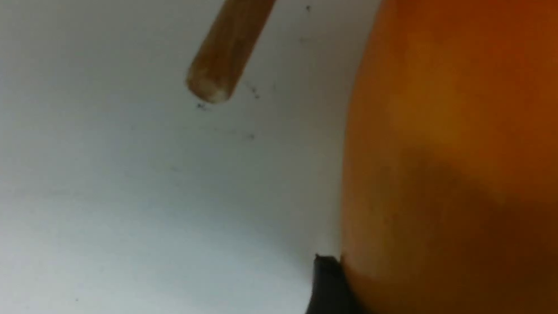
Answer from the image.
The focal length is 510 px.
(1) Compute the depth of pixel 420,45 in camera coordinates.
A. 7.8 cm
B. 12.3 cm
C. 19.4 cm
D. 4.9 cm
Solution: A. 7.8 cm
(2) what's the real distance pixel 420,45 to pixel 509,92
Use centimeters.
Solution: 1.5 cm.
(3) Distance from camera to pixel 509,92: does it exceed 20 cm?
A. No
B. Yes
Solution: A. No
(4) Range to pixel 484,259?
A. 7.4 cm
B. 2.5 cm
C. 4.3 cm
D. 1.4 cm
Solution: A. 7.4 cm
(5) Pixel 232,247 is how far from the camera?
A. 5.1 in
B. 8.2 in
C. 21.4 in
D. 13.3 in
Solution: A. 5.1 in
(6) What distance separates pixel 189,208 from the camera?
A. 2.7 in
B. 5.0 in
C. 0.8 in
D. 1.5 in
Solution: B. 5.0 in
